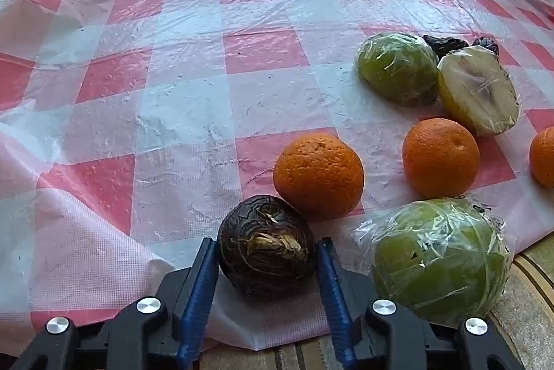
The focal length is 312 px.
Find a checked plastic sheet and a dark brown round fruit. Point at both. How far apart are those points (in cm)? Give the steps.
Checked plastic sheet: pixel (186, 2), depth ≈ 26.8 cm
Dark brown round fruit: pixel (265, 245), depth ≈ 11.0 cm
Difference across the image ≈ 20.8 cm
Depth difference = 26.8 - 11.0 = 15.8 cm
Total distance = √(difference across the image² + depth difference²) = √(20.8² + 15.8²) = 26.1 cm
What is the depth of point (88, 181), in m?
0.155
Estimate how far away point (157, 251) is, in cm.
13.5
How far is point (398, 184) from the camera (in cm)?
15.3
